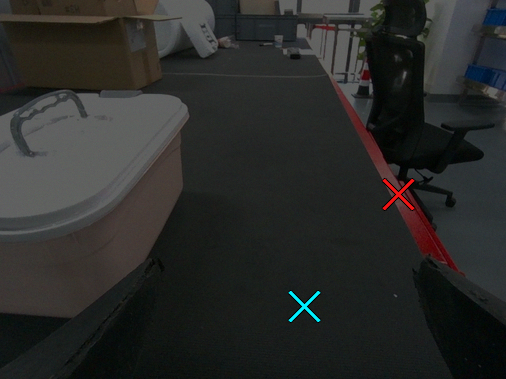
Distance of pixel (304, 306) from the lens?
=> Looks like 35.6 centimetres.
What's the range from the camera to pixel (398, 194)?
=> I'd estimate 56.7 centimetres.
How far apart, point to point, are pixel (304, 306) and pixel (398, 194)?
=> The distance is about 31.8 centimetres.
